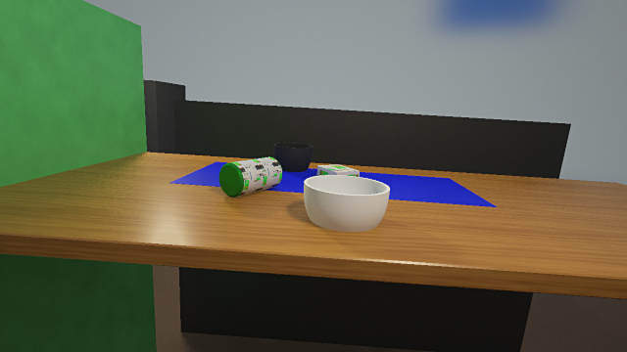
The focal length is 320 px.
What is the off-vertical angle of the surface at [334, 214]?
10°
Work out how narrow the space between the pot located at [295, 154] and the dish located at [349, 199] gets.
11 in
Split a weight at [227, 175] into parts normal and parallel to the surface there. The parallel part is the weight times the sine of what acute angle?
90°
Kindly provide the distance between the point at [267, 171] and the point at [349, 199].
10 in
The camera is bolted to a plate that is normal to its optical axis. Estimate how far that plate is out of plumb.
12°
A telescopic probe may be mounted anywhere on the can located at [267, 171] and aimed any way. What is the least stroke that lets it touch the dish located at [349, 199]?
5 in
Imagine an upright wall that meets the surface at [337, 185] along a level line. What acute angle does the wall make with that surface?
4°
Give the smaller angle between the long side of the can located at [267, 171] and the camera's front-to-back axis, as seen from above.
32°
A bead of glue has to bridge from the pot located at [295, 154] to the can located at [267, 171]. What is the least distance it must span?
6 in
